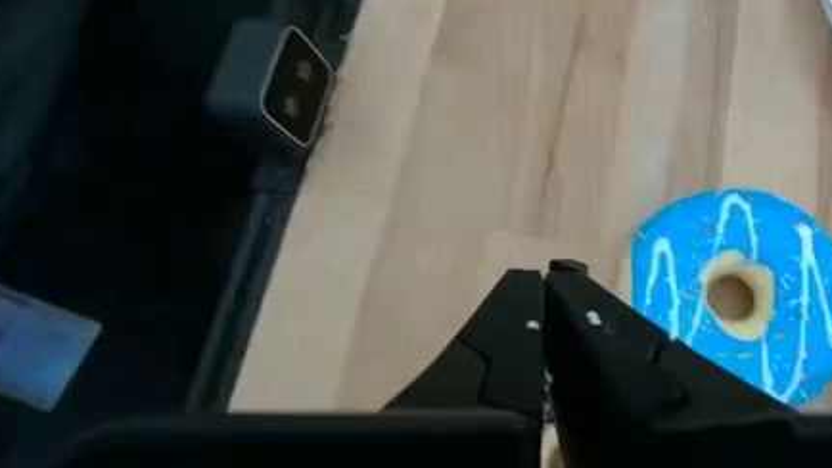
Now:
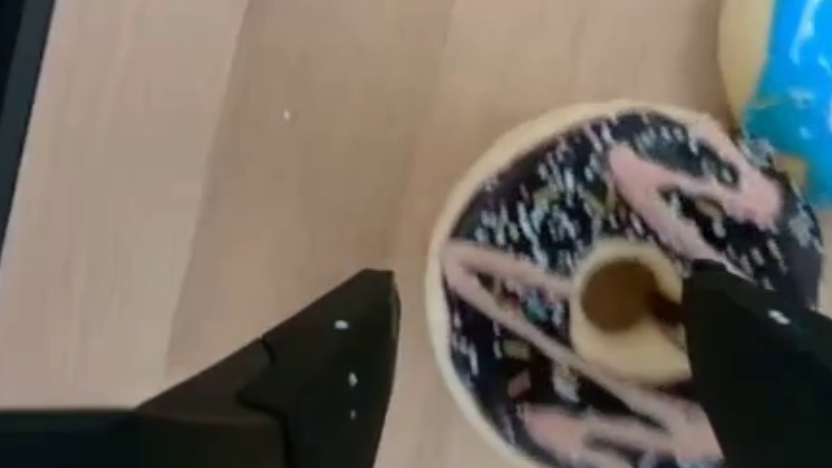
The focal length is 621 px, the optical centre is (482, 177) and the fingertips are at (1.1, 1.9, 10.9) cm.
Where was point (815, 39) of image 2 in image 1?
[653, 305]
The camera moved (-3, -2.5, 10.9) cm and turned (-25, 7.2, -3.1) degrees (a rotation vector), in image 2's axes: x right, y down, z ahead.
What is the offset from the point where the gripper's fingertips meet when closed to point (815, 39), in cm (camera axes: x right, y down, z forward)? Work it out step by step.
Match in image 1: (653, 305)
Lens distortion: small
With the camera's turn undone = (653, 305) rotated by (25, -7.2, 3.1) degrees = (571, 36)
Shift in x = 571 - 815 = -244 px
Pixels from centre = 571 - 482 = 89 px
Depth = (focal length * move right - pixels from centre * move ahead) / shift = (621 * (-3) - 89 * 10.9) / (-244) = (-1863 - 970.1) / (-244) = -2833.1 / (-244) = 11.6 cm
Right of the camera = (x - centre x) * depth / focal length = (815 - 482) * 11.6 / 621 = 6.2 cm
Down from the camera = (y - centre y) * depth / focal length = (39 - 177) * 11.6 / 621 = -2.6 cm
Offset = (right, down, depth) - fingertips = (6.2, -2.6, 11.6) - (1.1, 1.9, 10.9) = (5.1, -4.5, 0.7) cm
Between the fingers? no
